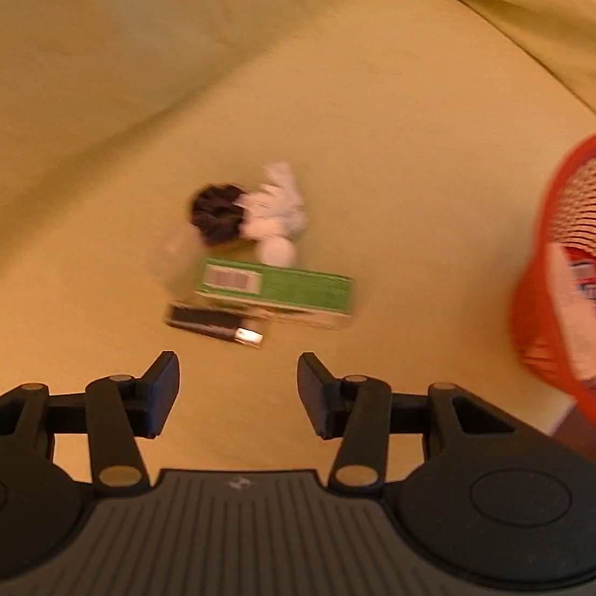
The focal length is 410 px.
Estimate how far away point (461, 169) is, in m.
0.380
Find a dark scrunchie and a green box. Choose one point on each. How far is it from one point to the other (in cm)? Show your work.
Dark scrunchie: pixel (215, 212), depth: about 33.9 cm
Green box: pixel (305, 295), depth: about 28.8 cm
Difference across the image: about 9.5 cm
Depth difference = 33.9 - 28.8 = 5.1 cm
Straight-line distance = sqrt(difference across the image^2 + depth difference^2) = sqrt(9.5^2 + 5.1^2) = 10.8 cm
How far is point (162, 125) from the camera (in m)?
0.406
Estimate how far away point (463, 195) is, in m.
0.370
